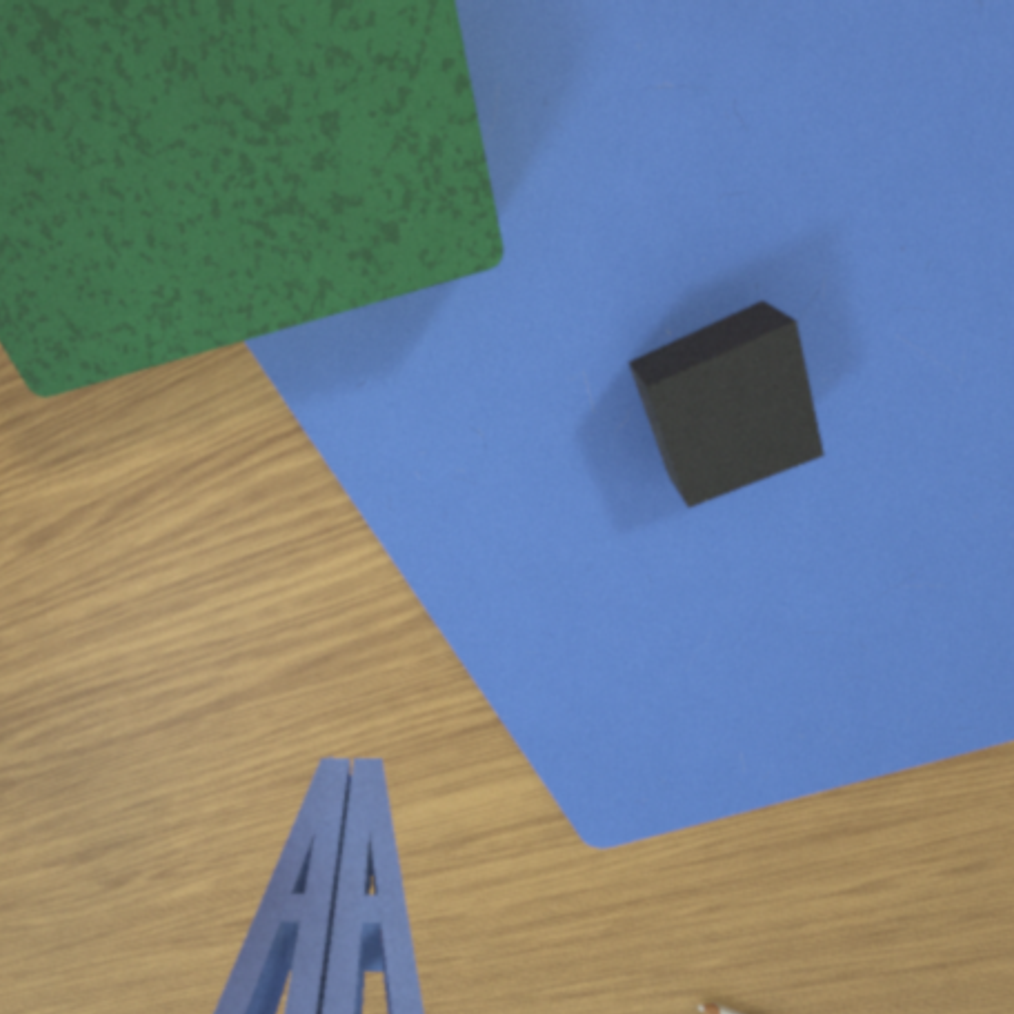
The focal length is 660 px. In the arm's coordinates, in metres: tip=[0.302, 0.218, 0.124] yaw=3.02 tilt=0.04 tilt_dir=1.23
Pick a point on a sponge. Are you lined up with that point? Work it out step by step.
Sponge: pixel (172, 163)
Going straight down, the gripper lands at: (391, 447)
Error right in the picture ≈ -0.040 m
Error up in the picture ≈ 0.077 m
Picture right, in the arm's axes = (cos(yaw), sin(yaw)) = (cos(3.02), sin(3.02)) = (-0.993, 0.121)
Picture up, in the arm's axes = (-sin(yaw), cos(yaw)) = (-0.121, -0.993)
Move = error right · picture right + error up · picture up = -0.040 · (-0.993, 0.121) + 0.077 · (-0.121, -0.993) = (0.030, -0.081) m
Target = tip + move = (0.302, 0.218) + (0.030, -0.081) = (0.332, 0.137) m
Length of the move = √(0.030² + (-0.081)²) = 0.086 m
Lined up (within 0.02 m)? 0.086 ≥ 0.02, so no
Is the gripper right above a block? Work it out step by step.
Block: pixel (730, 403)
Going straight down, the gripper lands at: (391, 447)
Error right in the picture ≈ 0.086 m
Error up in the picture ≈ 0.023 m
Picture right, in the arm's axes = (cos(yaw), sin(yaw)) = (cos(3.02), sin(3.02)) = (-0.993, 0.121)
Picture up, in the arm's axes = (-sin(yaw), cos(yaw)) = (-0.121, -0.993)
Move = error right · picture right + error up · picture up = 0.086 · (-0.993, 0.121) + 0.023 · (-0.121, -0.993) = (-0.088, -0.012) m
Target = tip + move = (0.302, 0.218) + (-0.088, -0.012) = (0.214, 0.206) m
Length of the move = √((-0.088)² + (-0.012)²) = 0.089 m
Lined up (within 0.02 m)? 0.089 ≥ 0.02, so no
